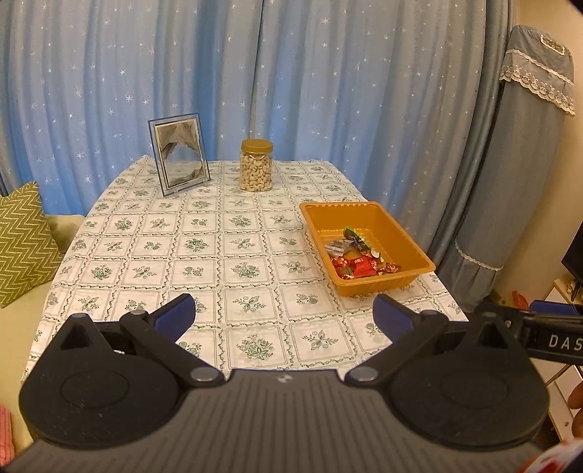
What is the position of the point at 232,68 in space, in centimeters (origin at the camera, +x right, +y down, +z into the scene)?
(-18.1, -56.6, 82.1)

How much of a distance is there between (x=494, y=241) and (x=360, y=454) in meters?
1.56

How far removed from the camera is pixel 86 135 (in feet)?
2.75

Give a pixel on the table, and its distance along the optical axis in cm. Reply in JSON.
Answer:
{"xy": [219, 247], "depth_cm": 57.1}

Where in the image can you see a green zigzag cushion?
[22, 244]

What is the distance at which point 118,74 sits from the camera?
759 mm

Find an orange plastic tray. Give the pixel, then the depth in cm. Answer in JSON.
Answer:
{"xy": [321, 213], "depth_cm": 64.1}

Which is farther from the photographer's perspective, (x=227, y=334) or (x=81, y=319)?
(x=227, y=334)

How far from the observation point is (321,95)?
968 mm

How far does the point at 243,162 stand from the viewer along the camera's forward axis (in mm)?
778

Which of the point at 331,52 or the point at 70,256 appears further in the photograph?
the point at 331,52

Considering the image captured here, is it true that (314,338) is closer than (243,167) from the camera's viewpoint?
Yes

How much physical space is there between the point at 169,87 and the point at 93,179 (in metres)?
0.52

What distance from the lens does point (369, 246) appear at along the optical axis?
0.57m

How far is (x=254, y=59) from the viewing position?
0.84m

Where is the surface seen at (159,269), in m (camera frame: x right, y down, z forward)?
(-0.245, 0.077, 0.495)

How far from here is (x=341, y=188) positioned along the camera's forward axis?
867 mm

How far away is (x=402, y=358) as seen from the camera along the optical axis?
65 millimetres

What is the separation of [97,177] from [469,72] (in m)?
1.82

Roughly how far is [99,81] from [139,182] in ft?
1.57
